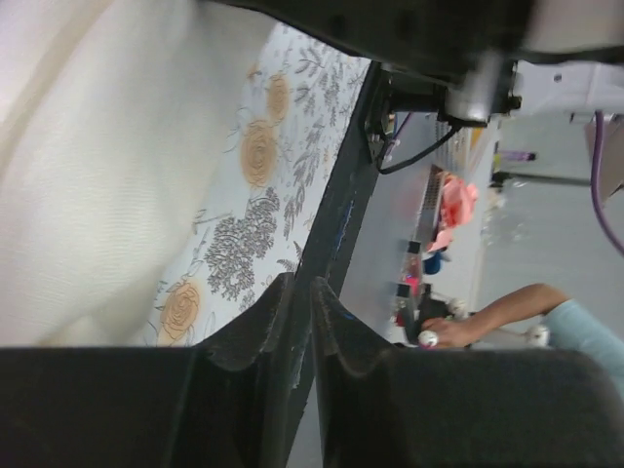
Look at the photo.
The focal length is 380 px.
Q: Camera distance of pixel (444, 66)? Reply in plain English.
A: Seen from the camera, pixel (444, 66) lies at a depth of 4.0 in.
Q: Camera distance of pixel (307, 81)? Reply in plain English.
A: Seen from the camera, pixel (307, 81) lies at a depth of 11.2 in.
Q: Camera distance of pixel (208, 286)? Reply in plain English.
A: Seen from the camera, pixel (208, 286) lies at a depth of 8.4 in.
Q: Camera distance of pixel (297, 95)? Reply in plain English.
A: Seen from the camera, pixel (297, 95) lies at a depth of 10.8 in.
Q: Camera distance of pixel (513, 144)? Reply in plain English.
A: Seen from the camera, pixel (513, 144) lies at a depth of 113.6 in.
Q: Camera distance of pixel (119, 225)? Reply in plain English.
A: Seen from the camera, pixel (119, 225) lies at a depth of 4.6 in.
